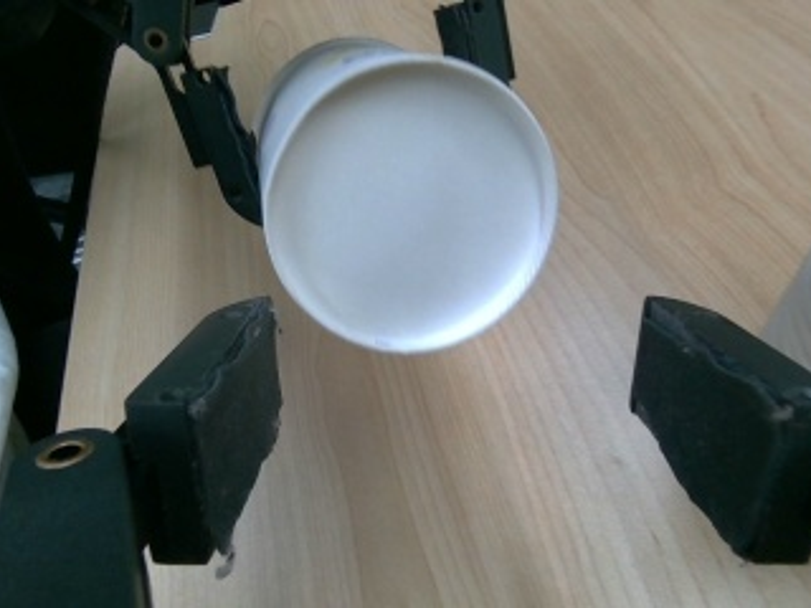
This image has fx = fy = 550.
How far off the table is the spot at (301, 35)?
It's 0.0 inches up.
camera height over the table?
The camera is at 7.4 inches.
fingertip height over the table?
I'd estimate 3.7 inches.
